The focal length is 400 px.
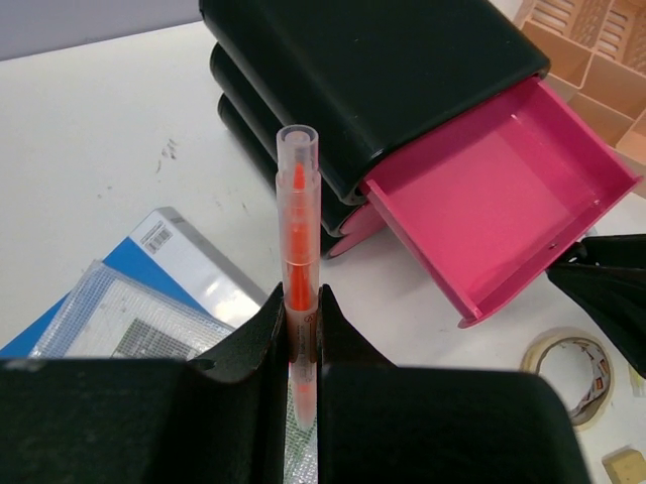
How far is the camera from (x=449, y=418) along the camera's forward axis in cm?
3.1

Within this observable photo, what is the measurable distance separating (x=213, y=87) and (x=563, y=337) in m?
0.458

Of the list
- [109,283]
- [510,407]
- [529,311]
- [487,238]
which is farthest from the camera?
[529,311]

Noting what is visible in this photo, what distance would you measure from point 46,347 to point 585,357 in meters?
0.499

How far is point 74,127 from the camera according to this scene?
16.13 inches

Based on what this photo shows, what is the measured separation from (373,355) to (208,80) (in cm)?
44.9

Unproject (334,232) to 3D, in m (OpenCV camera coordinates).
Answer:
(0.010, -0.010, 0.310)

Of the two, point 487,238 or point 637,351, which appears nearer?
point 637,351

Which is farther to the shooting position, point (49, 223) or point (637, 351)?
point (49, 223)

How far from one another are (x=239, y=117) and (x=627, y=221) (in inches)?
17.92

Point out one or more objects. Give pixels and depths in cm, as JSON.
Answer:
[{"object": "orange pen", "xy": [298, 222], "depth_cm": 10.5}]

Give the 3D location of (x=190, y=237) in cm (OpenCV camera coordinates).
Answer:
(-12.3, -0.7, 36.9)

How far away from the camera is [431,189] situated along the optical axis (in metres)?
0.285

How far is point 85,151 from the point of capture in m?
0.402

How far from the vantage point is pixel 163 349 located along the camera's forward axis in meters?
0.332

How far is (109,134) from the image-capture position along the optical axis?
41.2cm

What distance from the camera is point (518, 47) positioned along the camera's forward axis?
27.9cm

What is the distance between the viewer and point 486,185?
0.972 feet
